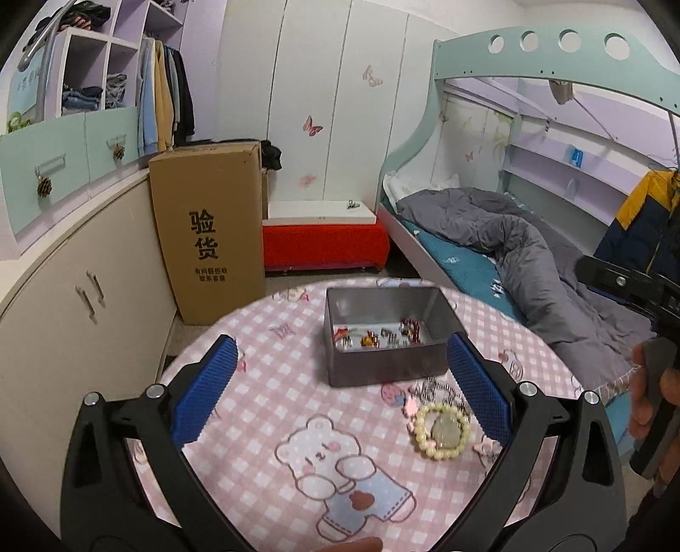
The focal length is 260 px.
Q: Depth to pixel x=400, y=294, please.
A: Its depth is about 318 mm.
Q: Measured from the camera, is pixel x=267, y=481 farther than pixel x=306, y=385? Answer yes or no.
A: No
Q: Depth check: is pixel x=363, y=85 in front of pixel x=464, y=460 from the camera's point of view? Answer yes or no.
A: No
Q: distance from camera to pixel x=208, y=235?
A: 957 mm from the camera.
Q: please estimate depth for pixel x=545, y=194
A: Approximately 1520 mm.
